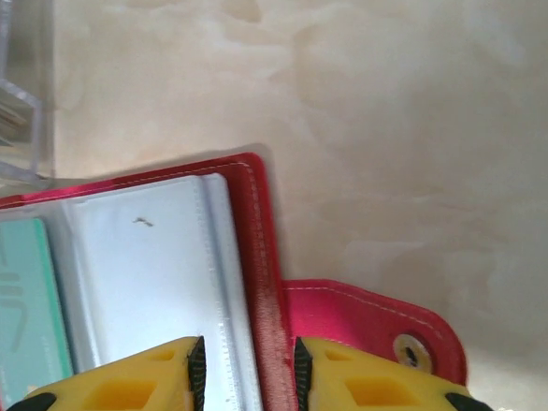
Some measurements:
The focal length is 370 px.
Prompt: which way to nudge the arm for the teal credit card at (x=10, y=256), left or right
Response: left

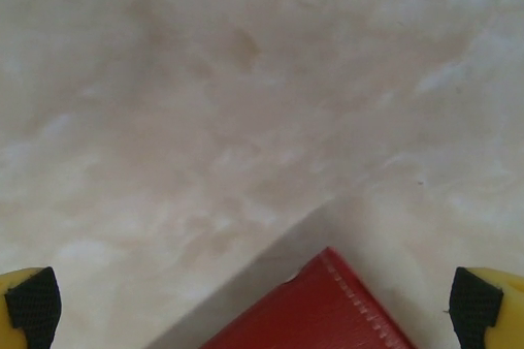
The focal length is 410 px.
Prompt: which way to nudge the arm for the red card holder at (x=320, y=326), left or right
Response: right

